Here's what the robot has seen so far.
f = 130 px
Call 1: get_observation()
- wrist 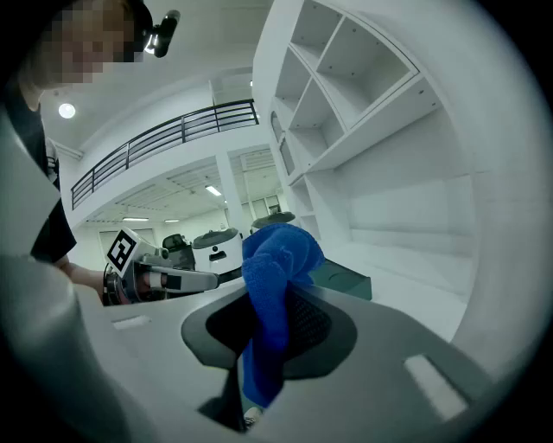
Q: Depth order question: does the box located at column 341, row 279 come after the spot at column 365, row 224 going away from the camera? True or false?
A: false
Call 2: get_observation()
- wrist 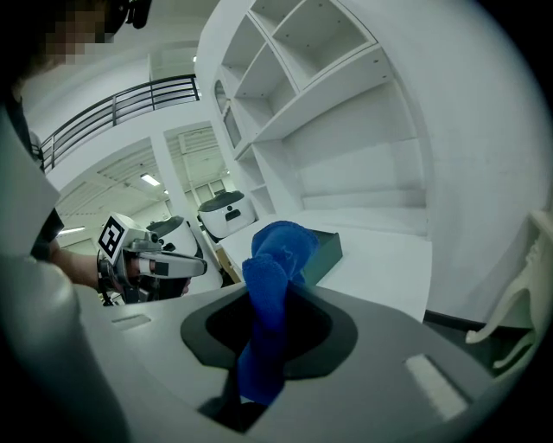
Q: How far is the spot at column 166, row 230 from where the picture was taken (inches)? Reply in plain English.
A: Depth: 34.9 inches.
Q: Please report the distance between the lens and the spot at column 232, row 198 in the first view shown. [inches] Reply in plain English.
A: Around 80.7 inches.
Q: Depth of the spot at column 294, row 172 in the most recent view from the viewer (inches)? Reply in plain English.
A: The spot at column 294, row 172 in the most recent view sits about 33.5 inches away.
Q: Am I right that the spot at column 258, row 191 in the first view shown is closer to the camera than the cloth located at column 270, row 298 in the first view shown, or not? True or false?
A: false
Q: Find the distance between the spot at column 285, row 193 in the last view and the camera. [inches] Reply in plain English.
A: Roughly 32.2 inches from the viewpoint.
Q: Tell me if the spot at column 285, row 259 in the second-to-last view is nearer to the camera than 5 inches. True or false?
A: true
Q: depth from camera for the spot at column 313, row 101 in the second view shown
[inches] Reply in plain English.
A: About 15.4 inches.
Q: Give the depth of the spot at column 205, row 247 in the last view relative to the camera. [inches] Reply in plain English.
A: I'd estimate 66.8 inches.
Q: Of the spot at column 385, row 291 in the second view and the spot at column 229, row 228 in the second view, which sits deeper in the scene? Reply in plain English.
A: The spot at column 229, row 228 in the second view lies farther out.
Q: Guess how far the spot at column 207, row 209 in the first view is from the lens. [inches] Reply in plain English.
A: About 152.9 inches.
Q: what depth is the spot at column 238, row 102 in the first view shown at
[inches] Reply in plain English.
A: About 86.0 inches from the camera.
